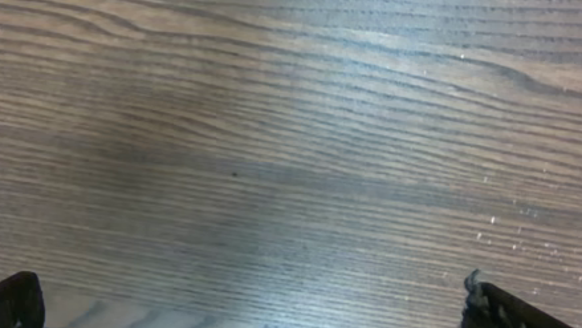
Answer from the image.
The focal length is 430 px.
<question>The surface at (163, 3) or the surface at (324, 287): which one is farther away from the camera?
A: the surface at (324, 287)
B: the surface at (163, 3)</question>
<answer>A</answer>
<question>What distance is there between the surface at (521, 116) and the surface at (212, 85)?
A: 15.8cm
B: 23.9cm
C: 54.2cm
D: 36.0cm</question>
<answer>A</answer>
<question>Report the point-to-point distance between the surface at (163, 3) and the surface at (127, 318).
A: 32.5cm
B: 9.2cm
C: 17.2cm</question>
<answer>C</answer>
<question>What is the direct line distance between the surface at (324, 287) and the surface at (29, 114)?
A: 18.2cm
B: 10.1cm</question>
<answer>A</answer>
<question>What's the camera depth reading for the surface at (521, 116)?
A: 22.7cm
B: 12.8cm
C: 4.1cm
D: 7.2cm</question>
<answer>A</answer>
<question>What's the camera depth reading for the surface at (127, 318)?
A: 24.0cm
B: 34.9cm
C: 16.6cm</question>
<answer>A</answer>
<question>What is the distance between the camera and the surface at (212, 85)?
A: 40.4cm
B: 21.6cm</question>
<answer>B</answer>
